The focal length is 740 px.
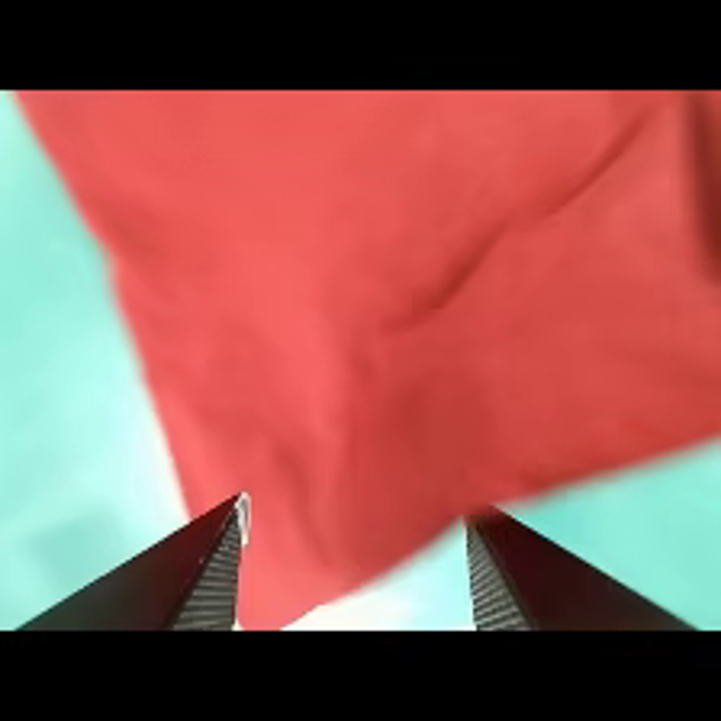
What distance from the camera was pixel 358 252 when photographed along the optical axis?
27.6 cm

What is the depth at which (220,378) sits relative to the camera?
28.8cm

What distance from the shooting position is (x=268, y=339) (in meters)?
0.287

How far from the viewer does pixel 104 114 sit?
0.938ft

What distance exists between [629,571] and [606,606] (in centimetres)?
17.8

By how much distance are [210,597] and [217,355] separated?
161mm

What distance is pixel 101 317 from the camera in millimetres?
306

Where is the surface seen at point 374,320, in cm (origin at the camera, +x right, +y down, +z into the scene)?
(2.3, -3.1, 27.8)

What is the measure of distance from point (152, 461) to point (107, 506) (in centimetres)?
3.0

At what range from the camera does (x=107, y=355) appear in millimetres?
307

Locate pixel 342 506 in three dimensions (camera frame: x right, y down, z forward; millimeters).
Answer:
(12, 41, 284)

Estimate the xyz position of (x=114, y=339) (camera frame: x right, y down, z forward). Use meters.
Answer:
(-0.082, -0.026, 0.306)

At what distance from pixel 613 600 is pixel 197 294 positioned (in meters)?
0.208

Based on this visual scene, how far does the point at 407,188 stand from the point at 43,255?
0.500 feet

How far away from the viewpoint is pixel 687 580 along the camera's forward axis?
0.889 ft

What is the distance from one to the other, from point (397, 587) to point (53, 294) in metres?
0.185

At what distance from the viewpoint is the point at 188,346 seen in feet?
0.947

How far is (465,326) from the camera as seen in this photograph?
27.1cm
